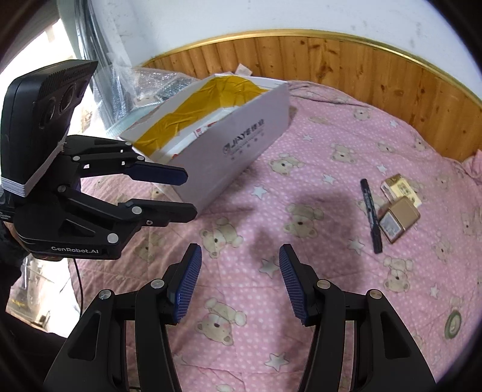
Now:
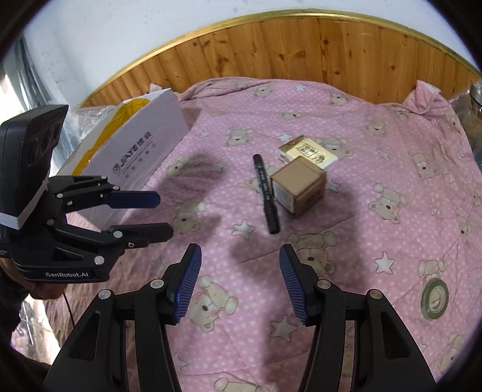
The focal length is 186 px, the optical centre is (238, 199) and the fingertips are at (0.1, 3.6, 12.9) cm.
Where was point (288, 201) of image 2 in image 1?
[393, 230]
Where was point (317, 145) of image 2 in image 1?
[409, 187]
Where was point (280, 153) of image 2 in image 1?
[384, 185]
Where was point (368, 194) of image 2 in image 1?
[433, 237]
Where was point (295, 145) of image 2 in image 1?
[396, 182]
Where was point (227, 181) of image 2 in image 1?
[340, 196]
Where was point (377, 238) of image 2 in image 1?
[433, 271]
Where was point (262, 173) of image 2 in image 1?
[371, 198]
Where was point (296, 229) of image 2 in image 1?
[390, 253]
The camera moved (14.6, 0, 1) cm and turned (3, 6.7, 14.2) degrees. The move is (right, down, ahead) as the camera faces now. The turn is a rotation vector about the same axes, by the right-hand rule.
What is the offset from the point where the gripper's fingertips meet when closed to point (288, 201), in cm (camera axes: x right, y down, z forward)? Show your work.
Same point in image 1: (393, 230)
Lens distortion: too large to triangulate
Depth by eye ≈ 20.6 cm
Right of the camera = (x - centre x) * depth / focal length = (288 - 238) * 20.6 / 186 = 5.5 cm
Down from the camera = (y - centre y) * depth / focal length = (201 - 199) * 20.6 / 186 = 0.2 cm
Offset = (right, down, depth) - fingertips = (5.5, 0.2, 20.6) - (0.1, 3.6, 12.9) = (5.4, -3.4, 7.7) cm
Between the fingers? no
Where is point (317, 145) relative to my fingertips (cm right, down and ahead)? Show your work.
Same point in image 1: (409, 187)
Lens distortion: too large to triangulate
Depth by eye ≈ 25.1 cm
Right of the camera ≈ 11.7 cm
Down from the camera ≈ -8.0 cm
Offset = (right, down, depth) - fingertips = (11.7, -8.0, 25.1) - (0.1, 3.6, 12.9) = (11.6, -11.6, 12.2) cm
Between the fingers? no
